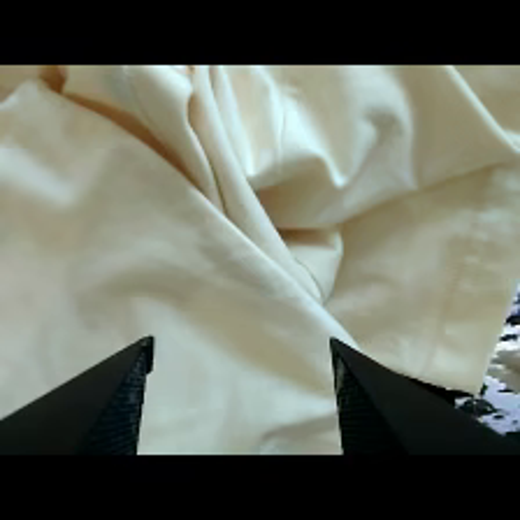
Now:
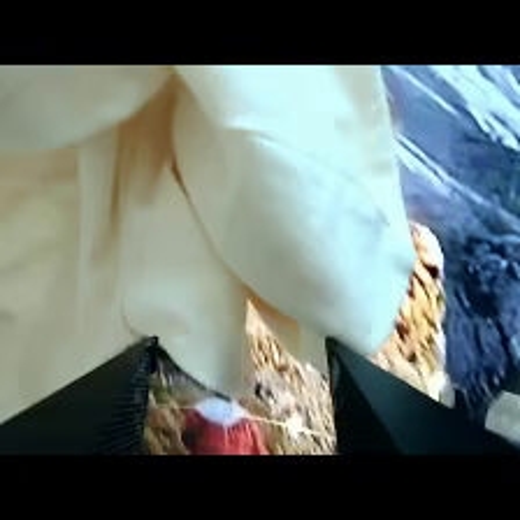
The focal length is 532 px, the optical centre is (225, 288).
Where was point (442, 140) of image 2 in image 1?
out of view
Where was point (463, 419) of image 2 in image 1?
on the gripper
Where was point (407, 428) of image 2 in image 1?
on the gripper
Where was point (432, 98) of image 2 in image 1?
out of view
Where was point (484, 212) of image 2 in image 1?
out of view
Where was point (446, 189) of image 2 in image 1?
out of view
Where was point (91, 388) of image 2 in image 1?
on the gripper
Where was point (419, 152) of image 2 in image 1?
out of view
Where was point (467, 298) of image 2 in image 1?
out of view
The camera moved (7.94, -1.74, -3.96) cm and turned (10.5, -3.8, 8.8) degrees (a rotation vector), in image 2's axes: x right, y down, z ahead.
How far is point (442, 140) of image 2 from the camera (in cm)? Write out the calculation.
Same point in image 1: out of view, so can't triangulate
Depth ≈ 19.0 cm
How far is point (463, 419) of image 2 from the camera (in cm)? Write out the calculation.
Same point in image 1: it moves with the camera, so can't triangulate
Depth ≈ 10.0 cm
